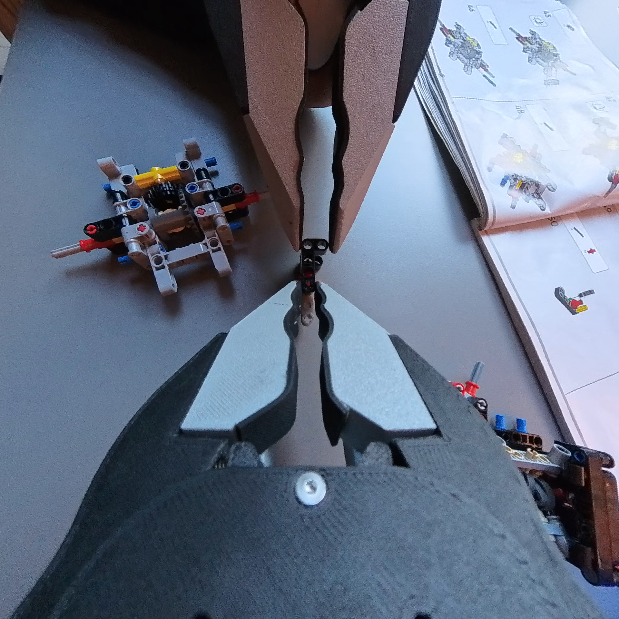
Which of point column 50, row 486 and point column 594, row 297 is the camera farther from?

Point column 594, row 297 is the farther one.

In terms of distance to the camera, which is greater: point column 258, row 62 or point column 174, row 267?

Point column 174, row 267 is further away.

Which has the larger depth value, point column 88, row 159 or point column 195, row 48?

Probably point column 195, row 48.

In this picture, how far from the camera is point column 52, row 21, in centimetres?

Point column 52, row 21 sits about 19.0 centimetres away.

